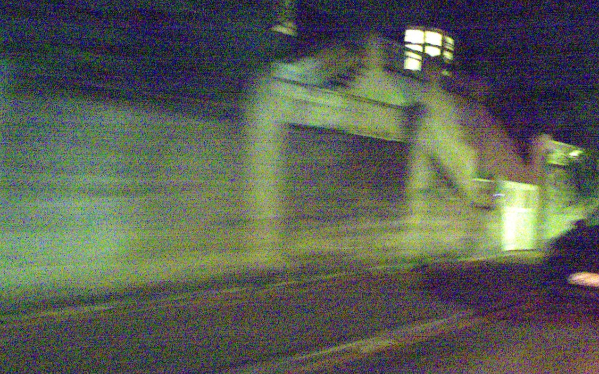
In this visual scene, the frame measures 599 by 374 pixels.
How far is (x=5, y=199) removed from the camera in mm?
4949

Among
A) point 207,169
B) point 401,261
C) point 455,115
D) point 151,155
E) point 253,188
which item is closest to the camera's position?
point 151,155

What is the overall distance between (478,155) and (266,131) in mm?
8890

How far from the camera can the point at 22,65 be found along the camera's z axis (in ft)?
15.6

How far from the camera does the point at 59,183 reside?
5263mm

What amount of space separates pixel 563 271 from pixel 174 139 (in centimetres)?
546

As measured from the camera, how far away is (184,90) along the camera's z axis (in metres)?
6.16

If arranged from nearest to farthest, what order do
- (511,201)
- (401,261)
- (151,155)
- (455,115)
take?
(151,155) → (401,261) → (511,201) → (455,115)

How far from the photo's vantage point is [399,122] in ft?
29.5

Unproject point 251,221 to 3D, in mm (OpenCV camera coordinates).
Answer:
(-681, 475, 6739)

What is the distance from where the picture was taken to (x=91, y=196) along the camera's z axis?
5451 millimetres

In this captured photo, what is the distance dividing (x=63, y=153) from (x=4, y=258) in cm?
120

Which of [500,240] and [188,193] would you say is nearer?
[188,193]

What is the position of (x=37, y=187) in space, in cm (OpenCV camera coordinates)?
(-277, 0, 512)

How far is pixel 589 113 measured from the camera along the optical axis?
460 inches

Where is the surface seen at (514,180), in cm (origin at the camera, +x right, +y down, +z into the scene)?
(608, -19, 1293)

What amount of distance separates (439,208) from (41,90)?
7.21 metres

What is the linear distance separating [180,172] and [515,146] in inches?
406

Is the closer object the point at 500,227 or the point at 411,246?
the point at 411,246

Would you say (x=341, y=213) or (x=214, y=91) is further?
(x=341, y=213)

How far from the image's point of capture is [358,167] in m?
8.10

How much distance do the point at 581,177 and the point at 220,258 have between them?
1194 centimetres

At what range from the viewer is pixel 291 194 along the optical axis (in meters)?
7.17
